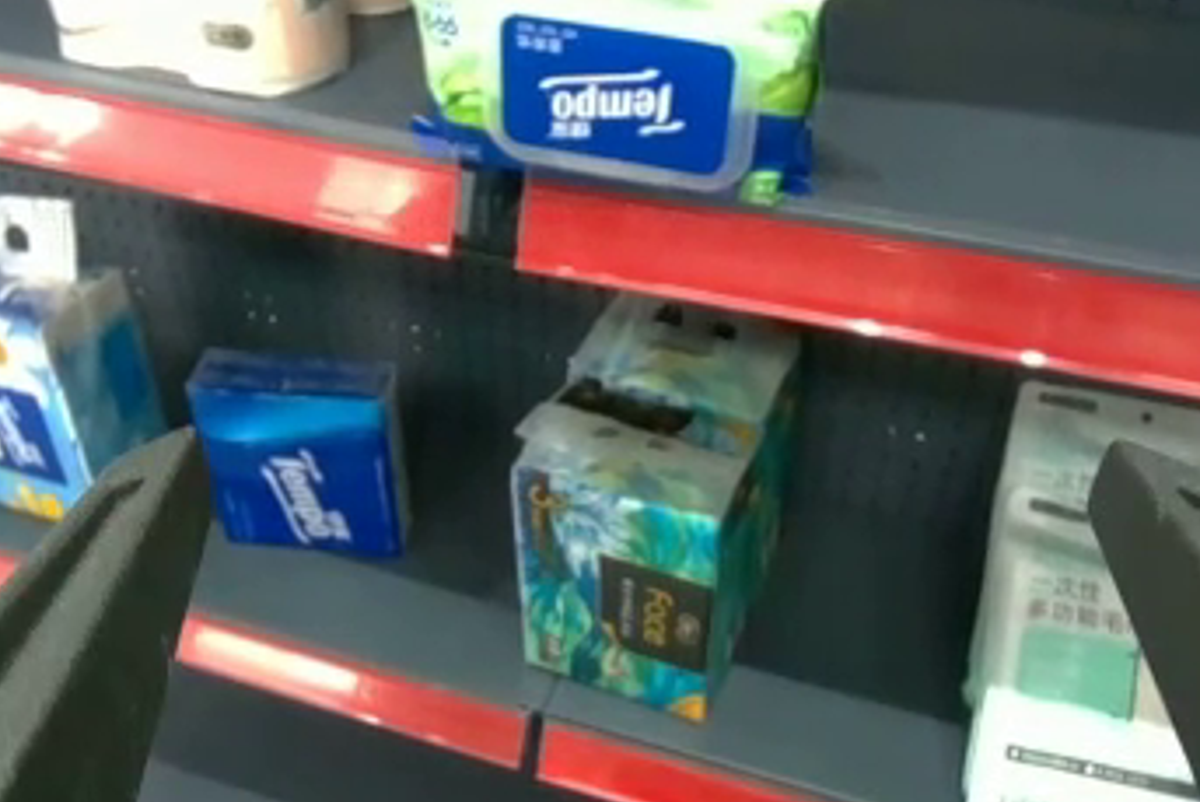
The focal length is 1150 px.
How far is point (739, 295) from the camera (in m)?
0.478
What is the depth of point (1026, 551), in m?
0.723
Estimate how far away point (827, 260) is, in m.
0.461
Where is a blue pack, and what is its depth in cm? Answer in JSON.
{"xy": [299, 425], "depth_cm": 78.5}
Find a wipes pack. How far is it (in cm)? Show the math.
Location: (624, 57)
Opposite edges: (417, 14), (817, 81)
Span in the image = √((817 − 417)² + (81 − 14)²) = 406 px
Physical span ≈ 15.9 cm
Distance from the camera = focal length × physical span / span in the image = 1150 × 15.9 / 406 = 45.0 cm
